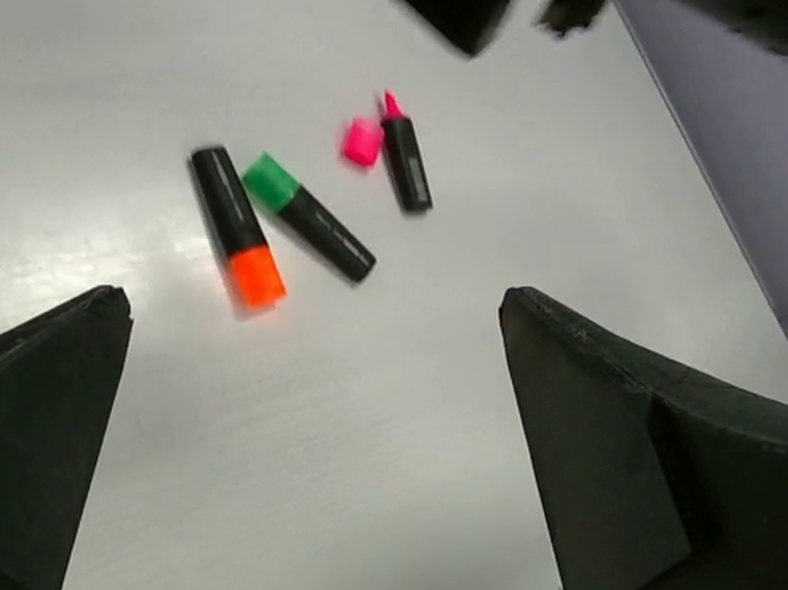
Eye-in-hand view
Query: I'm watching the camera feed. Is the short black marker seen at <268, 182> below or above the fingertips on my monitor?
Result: above
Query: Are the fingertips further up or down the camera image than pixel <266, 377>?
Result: up
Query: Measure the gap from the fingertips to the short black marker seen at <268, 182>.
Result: around 0.278 meters
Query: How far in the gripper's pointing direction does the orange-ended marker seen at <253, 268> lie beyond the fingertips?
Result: around 0.146 meters
